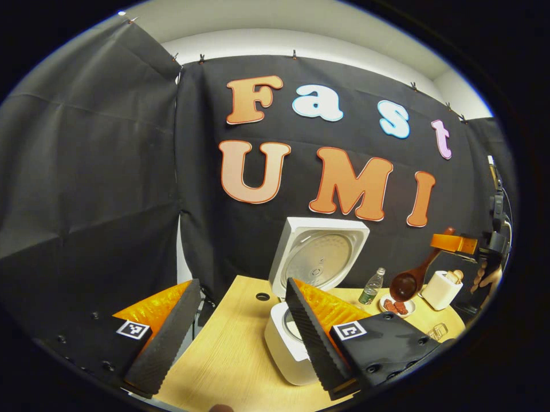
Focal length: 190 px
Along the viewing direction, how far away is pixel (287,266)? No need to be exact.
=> The picture puts pixel (287,266) at a depth of 39 centimetres.
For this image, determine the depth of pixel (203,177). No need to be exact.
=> Pixel (203,177) is at a depth of 86 centimetres.
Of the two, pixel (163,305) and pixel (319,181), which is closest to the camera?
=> Between pixel (163,305) and pixel (319,181), the one that comes first in depth is pixel (163,305).
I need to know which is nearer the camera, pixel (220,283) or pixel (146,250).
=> Of pixel (146,250) and pixel (220,283), the one nearer the lens is pixel (146,250).
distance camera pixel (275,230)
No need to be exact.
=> Pixel (275,230) has a depth from the camera of 82 centimetres.
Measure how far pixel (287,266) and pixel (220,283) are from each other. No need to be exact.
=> The segment joining pixel (287,266) and pixel (220,283) has a length of 85 centimetres.
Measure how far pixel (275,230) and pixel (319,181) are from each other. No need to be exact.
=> As the crow flies, pixel (275,230) to pixel (319,181) is 31 centimetres.
